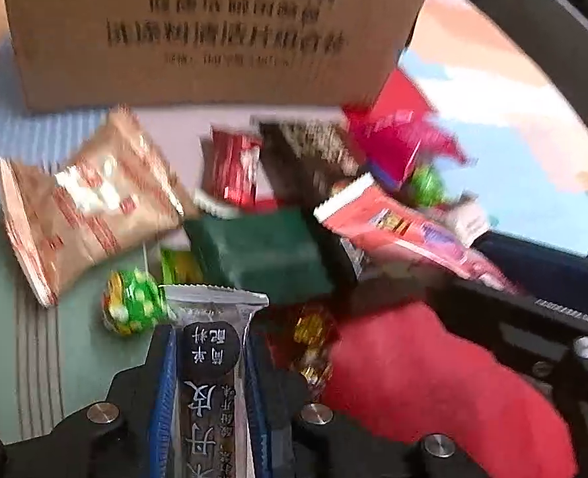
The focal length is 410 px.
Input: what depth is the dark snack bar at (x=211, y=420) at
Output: Approx. 4.1 inches
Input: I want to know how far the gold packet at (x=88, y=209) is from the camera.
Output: Approx. 5.8 inches
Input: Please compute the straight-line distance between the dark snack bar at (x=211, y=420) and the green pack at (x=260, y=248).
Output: Approx. 3.2 inches
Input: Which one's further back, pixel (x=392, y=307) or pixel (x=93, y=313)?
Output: Pixel (x=392, y=307)
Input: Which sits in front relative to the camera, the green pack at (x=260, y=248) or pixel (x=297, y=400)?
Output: Pixel (x=297, y=400)
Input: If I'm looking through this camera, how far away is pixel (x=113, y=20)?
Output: Approx. 6.5 inches
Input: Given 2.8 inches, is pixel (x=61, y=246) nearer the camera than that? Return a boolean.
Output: False
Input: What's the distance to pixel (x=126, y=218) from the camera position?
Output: Approx. 6.1 inches
